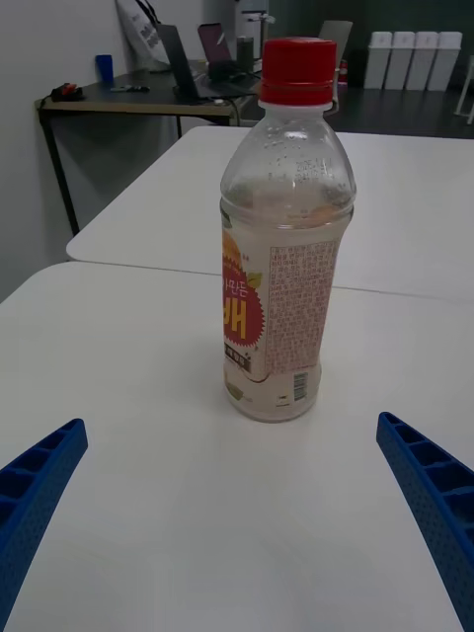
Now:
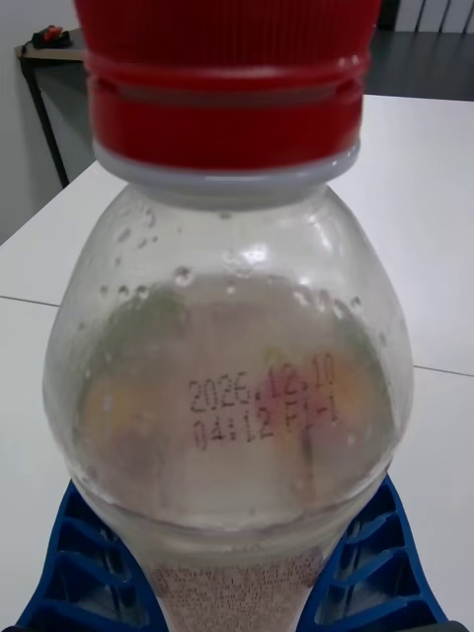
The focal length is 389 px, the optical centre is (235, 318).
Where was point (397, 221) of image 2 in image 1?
[374, 215]
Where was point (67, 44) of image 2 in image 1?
[81, 98]
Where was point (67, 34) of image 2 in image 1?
[80, 89]
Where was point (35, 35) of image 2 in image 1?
[53, 90]
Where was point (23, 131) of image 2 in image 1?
[38, 173]
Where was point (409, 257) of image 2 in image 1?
[384, 235]
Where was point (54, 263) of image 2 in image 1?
[124, 244]
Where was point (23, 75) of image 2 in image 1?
[41, 125]
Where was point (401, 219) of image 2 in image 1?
[377, 213]
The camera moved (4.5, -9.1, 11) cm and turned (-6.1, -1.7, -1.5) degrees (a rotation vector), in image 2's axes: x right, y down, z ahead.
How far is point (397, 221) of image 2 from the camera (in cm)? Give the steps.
In image 1: (374, 215)
Lens distortion: small
Without the rotation = (374, 215) rotated by (6.1, 1.7, 1.5) degrees = (396, 172)
Parallax in y = 172 − 221 = -49 px
Pixels from centre = 172 − 318 = -146 px
Depth = (focal length × move down − pixels from centre × move ahead) / parallax = (389 × (-9.1) − (-146) × 11) / (-49) = (-3539.9 − (-1606)) / (-49) = -1933.9 / (-49) = 39.5 cm
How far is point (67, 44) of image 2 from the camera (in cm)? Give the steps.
In image 1: (81, 98)
Lens distortion: small
Without the rotation = (81, 98) rotated by (6.1, 1.7, 1.5) degrees = (91, 38)
Parallax in x = 91 − 67 = 24 px
Pixels from centre = 91 − 235 = -144 px
Depth = (focal length × move right − pixels from centre × move ahead) / parallax = (389 × 4.5 − (-144) × 11) / 24 = (1750.5 − (-1584)) / 24 = 3334.5 / 24 = 138.9 cm
